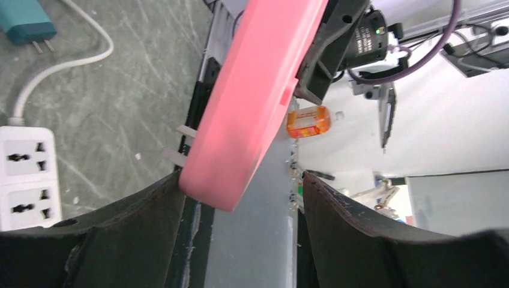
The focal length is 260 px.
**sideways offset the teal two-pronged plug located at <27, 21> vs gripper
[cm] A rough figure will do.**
About 24 cm left.

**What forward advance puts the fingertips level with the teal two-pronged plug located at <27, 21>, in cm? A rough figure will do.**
Close to 20 cm.

